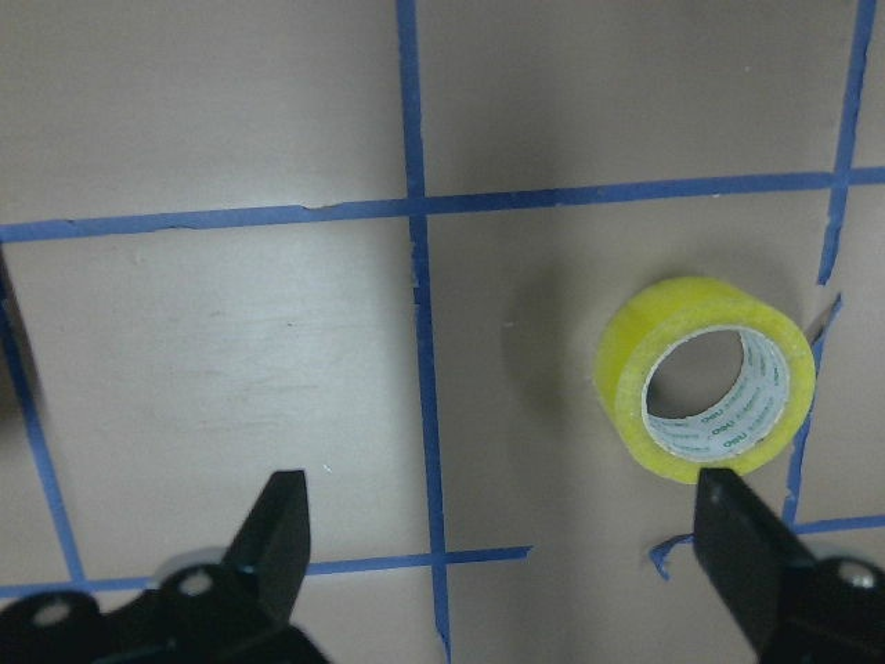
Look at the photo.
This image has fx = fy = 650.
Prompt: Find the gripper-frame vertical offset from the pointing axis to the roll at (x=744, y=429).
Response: 63 mm down

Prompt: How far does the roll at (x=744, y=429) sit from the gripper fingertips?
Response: 268 mm

